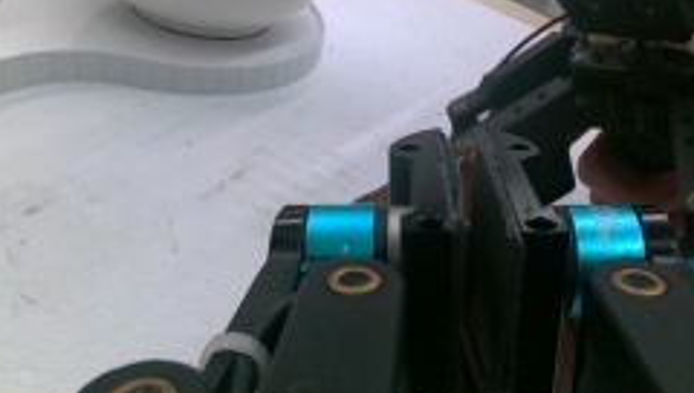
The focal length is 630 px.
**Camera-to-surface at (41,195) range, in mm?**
About 228 millimeters

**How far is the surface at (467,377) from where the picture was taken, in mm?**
About 97 millimeters

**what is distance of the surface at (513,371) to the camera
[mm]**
About 87 millimeters

